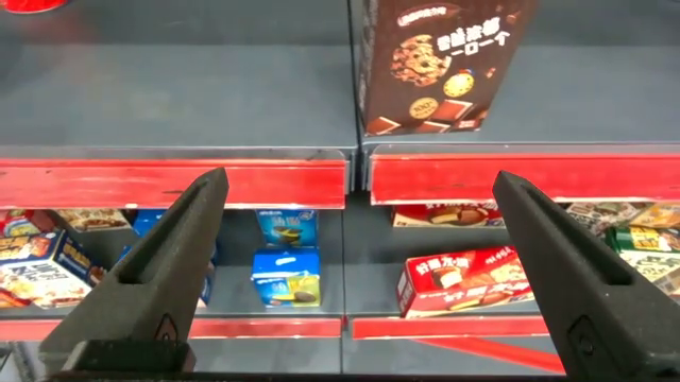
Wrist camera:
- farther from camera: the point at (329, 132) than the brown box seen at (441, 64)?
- yes
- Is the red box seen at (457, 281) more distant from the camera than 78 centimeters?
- no
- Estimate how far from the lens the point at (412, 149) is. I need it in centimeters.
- 26.2 centimeters
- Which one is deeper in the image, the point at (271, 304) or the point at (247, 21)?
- the point at (271, 304)
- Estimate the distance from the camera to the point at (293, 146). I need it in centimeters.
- 27.1 centimeters
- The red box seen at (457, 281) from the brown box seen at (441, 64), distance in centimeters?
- 38.2 centimeters
